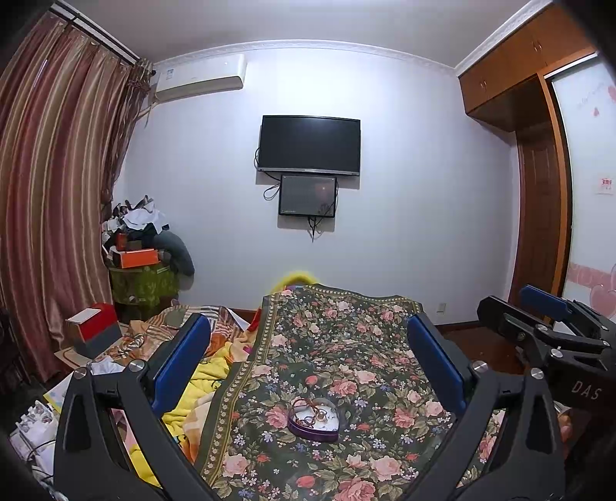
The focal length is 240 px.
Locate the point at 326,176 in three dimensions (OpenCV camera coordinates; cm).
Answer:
(12.1, -51.0, 162.3)

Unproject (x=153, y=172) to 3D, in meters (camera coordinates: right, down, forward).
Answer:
(-1.358, -0.656, 1.659)

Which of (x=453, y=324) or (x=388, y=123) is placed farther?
(x=453, y=324)

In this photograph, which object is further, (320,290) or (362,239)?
(362,239)

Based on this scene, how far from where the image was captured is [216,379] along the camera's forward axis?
543mm

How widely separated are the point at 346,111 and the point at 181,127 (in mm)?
1383

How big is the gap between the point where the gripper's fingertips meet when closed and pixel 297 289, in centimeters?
92.5

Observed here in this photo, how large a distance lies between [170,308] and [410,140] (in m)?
2.09

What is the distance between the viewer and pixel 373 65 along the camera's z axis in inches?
61.46

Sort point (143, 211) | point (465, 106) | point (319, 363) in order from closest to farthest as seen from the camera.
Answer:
1. point (319, 363)
2. point (143, 211)
3. point (465, 106)

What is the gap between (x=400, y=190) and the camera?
1706 mm

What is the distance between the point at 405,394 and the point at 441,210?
1.69 metres

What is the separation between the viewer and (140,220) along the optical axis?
136.3 centimetres

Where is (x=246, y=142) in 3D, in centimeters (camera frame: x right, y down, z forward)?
(-48.2, -81.3, 165.6)

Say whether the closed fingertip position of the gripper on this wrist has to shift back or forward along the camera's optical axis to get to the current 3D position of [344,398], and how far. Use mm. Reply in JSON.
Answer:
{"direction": "forward", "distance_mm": 304}

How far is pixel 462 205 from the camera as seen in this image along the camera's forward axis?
171.7 centimetres

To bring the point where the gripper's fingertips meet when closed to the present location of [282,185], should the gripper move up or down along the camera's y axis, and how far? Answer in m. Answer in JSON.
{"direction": "up", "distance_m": 0.475}

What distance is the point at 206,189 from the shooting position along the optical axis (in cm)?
169.4

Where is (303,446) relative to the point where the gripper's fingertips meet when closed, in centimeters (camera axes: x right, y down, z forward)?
(-1.0, 31.5, 18.0)

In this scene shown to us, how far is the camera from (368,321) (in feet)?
3.08

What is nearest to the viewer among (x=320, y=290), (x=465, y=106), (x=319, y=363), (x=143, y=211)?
(x=319, y=363)

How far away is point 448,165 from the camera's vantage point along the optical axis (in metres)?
1.67

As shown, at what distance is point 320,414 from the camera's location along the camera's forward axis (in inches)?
14.78

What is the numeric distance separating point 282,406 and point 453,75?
2781 millimetres

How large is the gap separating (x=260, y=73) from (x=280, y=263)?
1.61m

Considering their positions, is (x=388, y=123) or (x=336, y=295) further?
(x=388, y=123)

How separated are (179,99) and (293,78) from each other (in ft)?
3.44
